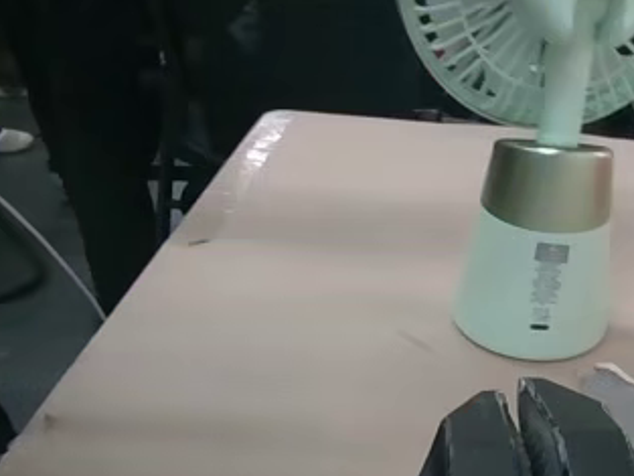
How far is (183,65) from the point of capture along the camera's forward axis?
43.08 inches

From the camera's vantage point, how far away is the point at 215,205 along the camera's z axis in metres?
0.550

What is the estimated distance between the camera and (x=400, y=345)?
1.336 ft

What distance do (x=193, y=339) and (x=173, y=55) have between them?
734 mm

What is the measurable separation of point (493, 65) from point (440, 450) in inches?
12.16

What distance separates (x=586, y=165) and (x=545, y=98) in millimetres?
35

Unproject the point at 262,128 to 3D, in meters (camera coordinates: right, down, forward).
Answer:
(-0.042, -0.088, 0.679)

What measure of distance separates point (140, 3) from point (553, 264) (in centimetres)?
84.4

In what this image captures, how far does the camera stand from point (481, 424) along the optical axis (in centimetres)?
7.9

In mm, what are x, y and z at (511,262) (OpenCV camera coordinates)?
(95, 11, 379)

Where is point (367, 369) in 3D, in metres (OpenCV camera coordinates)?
(0.025, 0.065, 0.388)

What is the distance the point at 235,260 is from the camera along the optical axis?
484 millimetres

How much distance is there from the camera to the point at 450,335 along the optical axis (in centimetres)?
41.5

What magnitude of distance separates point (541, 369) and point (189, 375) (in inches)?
6.81

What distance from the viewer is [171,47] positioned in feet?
3.528

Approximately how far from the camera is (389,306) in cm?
43.8

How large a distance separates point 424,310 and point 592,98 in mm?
146

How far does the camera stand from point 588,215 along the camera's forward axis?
0.359 meters
